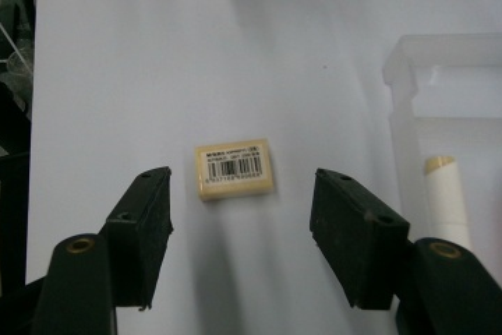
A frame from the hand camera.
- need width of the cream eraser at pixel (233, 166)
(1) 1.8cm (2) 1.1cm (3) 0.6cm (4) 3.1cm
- 4
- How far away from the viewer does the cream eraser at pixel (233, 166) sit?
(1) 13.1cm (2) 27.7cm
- 1
